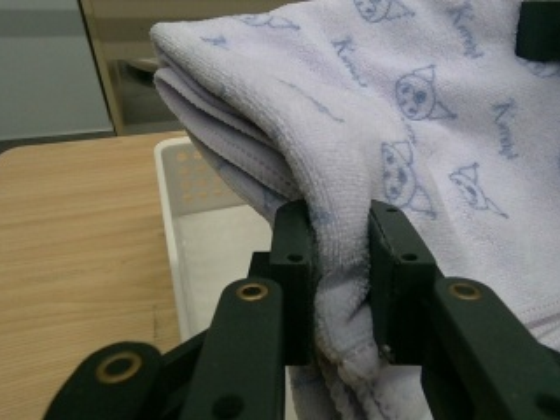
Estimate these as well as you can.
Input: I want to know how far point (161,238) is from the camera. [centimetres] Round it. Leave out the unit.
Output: 36
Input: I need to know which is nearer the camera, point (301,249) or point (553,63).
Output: point (301,249)
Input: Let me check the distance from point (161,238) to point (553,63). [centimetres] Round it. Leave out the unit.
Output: 32
